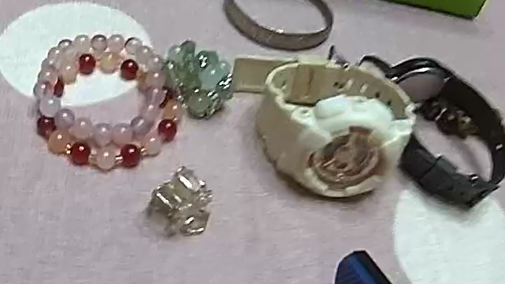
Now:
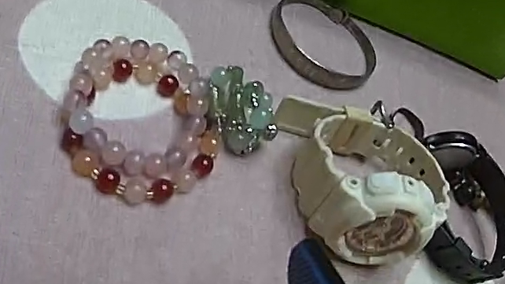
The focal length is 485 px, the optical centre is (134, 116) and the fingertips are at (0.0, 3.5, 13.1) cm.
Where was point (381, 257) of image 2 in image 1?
[357, 186]
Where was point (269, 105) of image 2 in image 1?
[224, 67]
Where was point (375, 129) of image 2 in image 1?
[332, 71]
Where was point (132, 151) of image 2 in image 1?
[98, 124]
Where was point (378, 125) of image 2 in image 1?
[334, 67]
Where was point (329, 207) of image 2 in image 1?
[289, 142]
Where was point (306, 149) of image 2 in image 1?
[265, 100]
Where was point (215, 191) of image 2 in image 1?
[183, 151]
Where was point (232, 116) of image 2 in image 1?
[189, 83]
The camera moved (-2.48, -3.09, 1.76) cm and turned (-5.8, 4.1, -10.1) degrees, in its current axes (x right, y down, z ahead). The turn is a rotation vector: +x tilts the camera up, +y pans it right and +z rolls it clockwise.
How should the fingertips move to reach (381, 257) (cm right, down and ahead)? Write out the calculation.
Match in image 1: (357, 186)
Lens distortion: too large to triangulate
Depth ≈ 16.0 cm
Right of the camera ≈ 9.3 cm
Down from the camera ≈ 5.3 cm
From the fingertips = (right, down, depth) − fingertips = (9.3, 5.3, 16.0) − (0.0, 3.5, 13.1) = (9.3, 1.8, 2.9) cm
Would closing now pinch that exact spot? no
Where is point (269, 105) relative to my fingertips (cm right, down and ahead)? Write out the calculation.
Match in image 1: (224, 67)
Lens distortion: small
Corrected for the turn = (224, 67) rotated by (5.8, -4.1, 10.1) degrees = (201, 31)
Parallax in y = 31 − 105 = -74 px
Pixels from centre = 31 − 116 = -85 px
Depth = (focal length × move down − pixels from centre × move ahead) / parallax = (485 × (-3.09) − (-85) × 1.76) / (-74) = (-1498.65 − (-149.6)) / (-74) = -1349.05 / (-74) = 18.2 cm
Right of the camera = (x − centre x) × depth / focal length = (269 − 134) × 18.2 / 485 = 5.1 cm
Down from the camera = (y − centre y) × depth / focal length = (105 − 116) × 18.2 / 485 = -0.4 cm
From the fingertips = (right, down, depth) − fingertips = (5.1, -0.4, 18.2) − (0.0, 3.5, 13.1) = (5.1, -3.9, 5.1) cm
Would closing now pinch that exact spot? no
